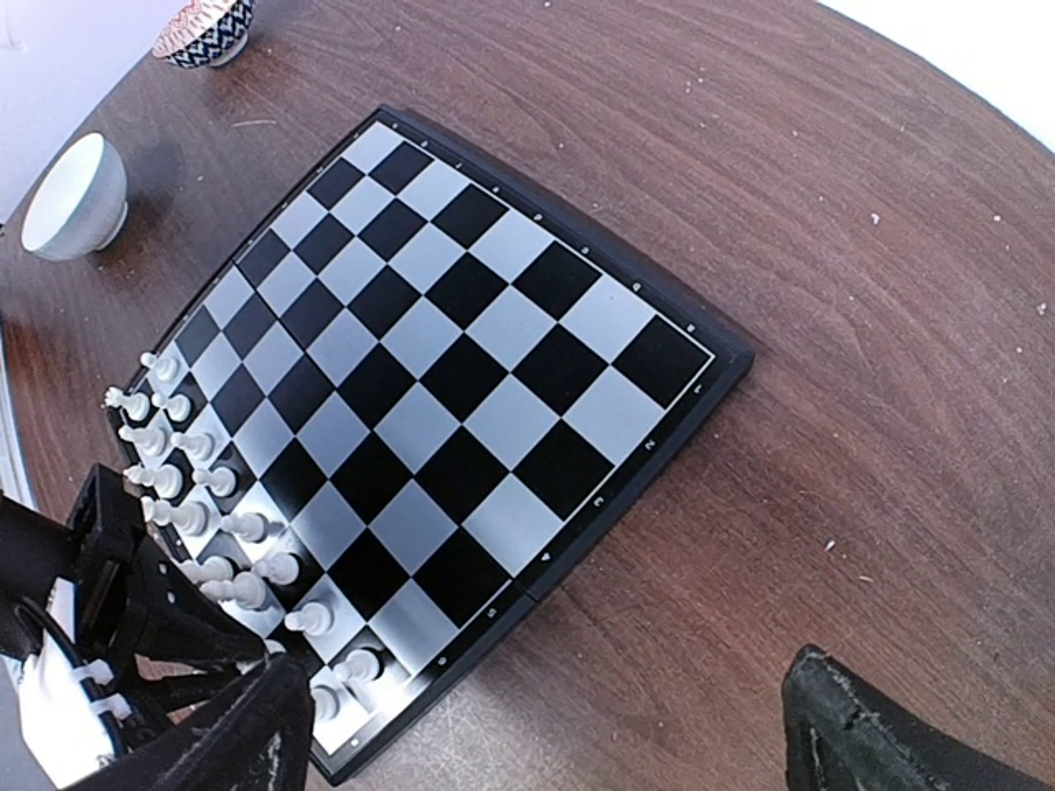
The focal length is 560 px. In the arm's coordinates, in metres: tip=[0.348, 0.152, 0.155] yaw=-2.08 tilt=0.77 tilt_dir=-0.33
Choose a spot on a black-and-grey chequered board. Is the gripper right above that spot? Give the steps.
Black-and-grey chequered board: pixel (440, 386)
Where the gripper would land: (604, 628)
Offset right in the image ≈ -0.069 m
Offset up in the image ≈ 0.109 m
Image right, in the arm's axes = (cos(yaw), sin(yaw)) = (cos(-2.08), sin(-2.08)) = (-0.487, -0.873)
Image up, in the arm's axes = (-sin(yaw), cos(yaw)) = (0.873, -0.487)
Move = offset right * image right + offset up * image up = -0.069 * (-0.487, -0.873) + 0.109 * (0.873, -0.487) = (0.129, 0.007) m
Target = tip + move = (0.348, 0.152) + (0.129, 0.007) = (0.477, 0.159) m
Distance to move = sqrt(0.129^2 + 0.007^2) = 0.129 m
Lined up (within 0.02 m)? 0.129 >= 0.02, so no
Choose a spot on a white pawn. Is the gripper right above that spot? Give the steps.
White pawn: pixel (137, 404)
Where the gripper would land: (604, 628)
Offset right in the image ≈ -0.281 m
Offset up in the image ≈ 0.115 m
Image right, in the arm's axes = (cos(yaw), sin(yaw)) = (cos(-2.08), sin(-2.08)) = (-0.487, -0.873)
Image up, in the arm's axes = (-sin(yaw), cos(yaw)) = (0.873, -0.487)
Move = offset right * image right + offset up * image up = -0.281 * (-0.487, -0.873) + 0.115 * (0.873, -0.487) = (0.237, 0.189) m
Target = tip + move = (0.348, 0.152) + (0.237, 0.189) = (0.585, 0.341) m
Distance to move = sqrt(0.237^2 + 0.189^2) = 0.303 m
Lined up (within 0.02 m)? 0.303 >= 0.02, so no
